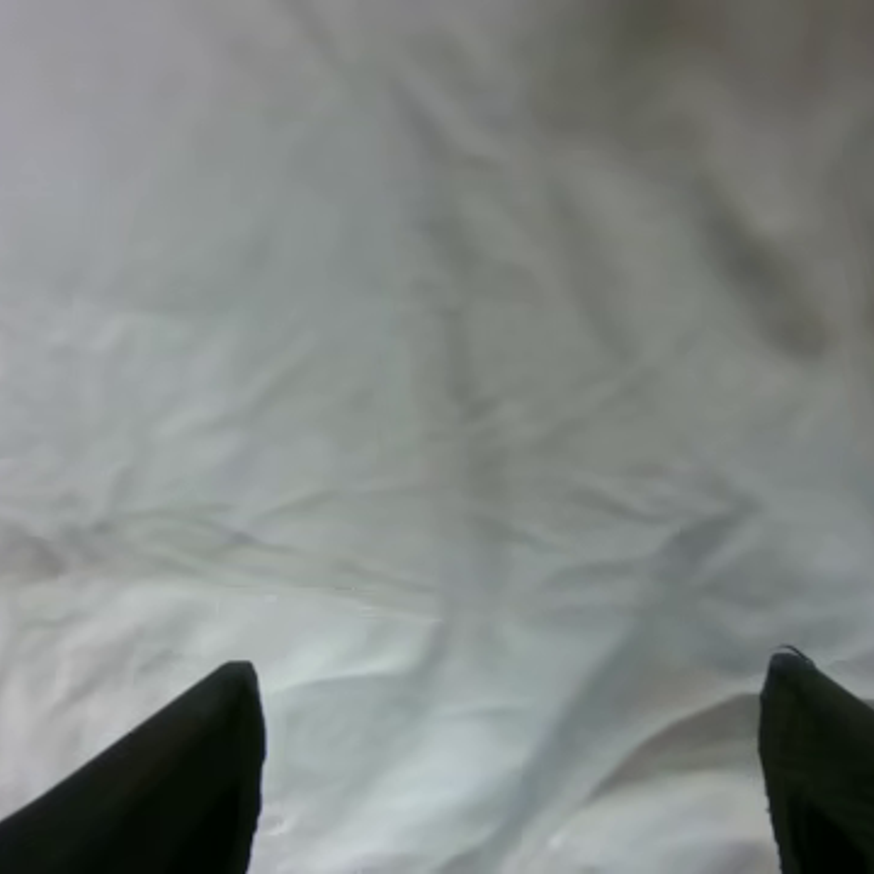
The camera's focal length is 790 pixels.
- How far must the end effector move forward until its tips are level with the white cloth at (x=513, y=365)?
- 0.092m
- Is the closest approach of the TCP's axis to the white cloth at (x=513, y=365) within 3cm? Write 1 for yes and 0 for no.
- 1
